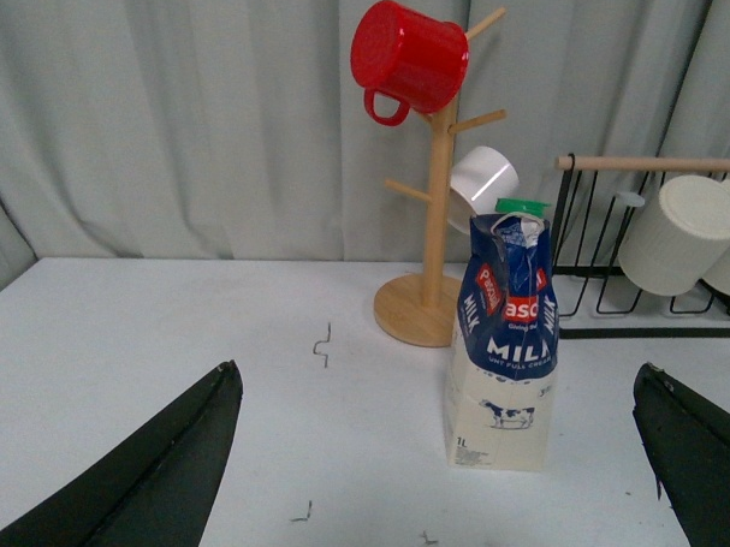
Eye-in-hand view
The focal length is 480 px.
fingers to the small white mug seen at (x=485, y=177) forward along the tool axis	0.38 m
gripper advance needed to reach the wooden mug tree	0.36 m
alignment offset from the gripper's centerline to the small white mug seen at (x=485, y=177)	right: 0.09 m; down: 0.09 m
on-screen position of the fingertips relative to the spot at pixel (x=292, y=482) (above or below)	above
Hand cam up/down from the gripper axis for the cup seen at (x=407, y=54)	up
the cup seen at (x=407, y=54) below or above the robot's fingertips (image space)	above
